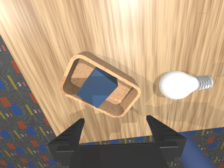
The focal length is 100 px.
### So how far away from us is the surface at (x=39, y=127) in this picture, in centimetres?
Somewhere near 128 cm.

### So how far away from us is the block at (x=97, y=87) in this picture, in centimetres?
Somewhere near 15 cm.

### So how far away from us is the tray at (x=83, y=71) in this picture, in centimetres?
Somewhere near 19 cm.

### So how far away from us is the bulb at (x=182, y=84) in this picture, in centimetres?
Somewhere near 16 cm.

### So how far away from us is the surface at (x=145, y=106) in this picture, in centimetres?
Somewhere near 23 cm.

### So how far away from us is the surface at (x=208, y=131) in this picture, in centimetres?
Somewhere near 134 cm.

